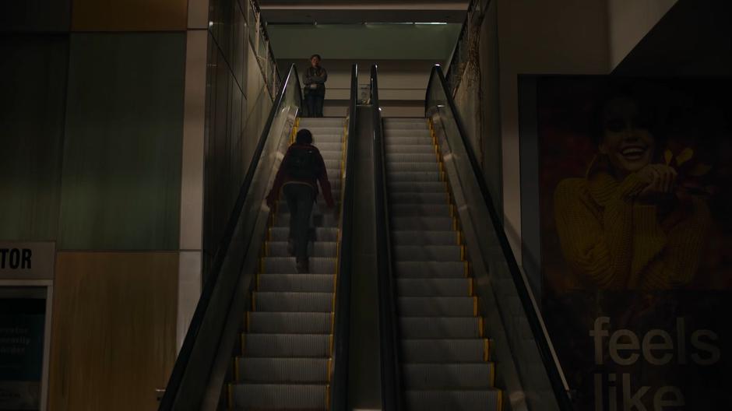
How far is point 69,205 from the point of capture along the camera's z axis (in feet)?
22.9

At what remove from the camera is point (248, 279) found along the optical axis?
691cm

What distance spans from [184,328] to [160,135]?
72.3 inches

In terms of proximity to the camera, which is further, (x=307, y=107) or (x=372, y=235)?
(x=307, y=107)

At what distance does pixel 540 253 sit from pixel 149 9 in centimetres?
464

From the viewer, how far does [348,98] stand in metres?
17.4

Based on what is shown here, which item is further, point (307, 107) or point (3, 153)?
point (307, 107)

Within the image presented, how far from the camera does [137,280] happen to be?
680 cm

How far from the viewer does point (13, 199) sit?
7.08m

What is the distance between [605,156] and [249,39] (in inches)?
199

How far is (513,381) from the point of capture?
223 inches

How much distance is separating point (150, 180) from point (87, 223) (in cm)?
70

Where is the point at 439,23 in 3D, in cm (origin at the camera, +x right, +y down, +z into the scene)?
(173, -427, 1755)

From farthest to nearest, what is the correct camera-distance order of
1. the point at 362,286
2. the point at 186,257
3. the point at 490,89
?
the point at 490,89 > the point at 186,257 > the point at 362,286

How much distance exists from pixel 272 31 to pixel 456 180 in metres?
10.0

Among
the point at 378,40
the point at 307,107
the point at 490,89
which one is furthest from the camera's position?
the point at 378,40

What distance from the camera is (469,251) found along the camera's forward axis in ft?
25.1

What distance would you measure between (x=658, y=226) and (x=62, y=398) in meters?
6.09

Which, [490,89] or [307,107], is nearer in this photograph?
[490,89]

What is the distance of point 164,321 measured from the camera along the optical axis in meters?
6.73

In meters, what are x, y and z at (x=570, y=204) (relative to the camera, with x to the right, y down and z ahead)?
(2.17, -0.01, 7.95)

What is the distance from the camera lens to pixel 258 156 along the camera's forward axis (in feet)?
24.5

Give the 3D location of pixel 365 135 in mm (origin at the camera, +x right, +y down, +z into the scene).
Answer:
(-5, -930, 9867)
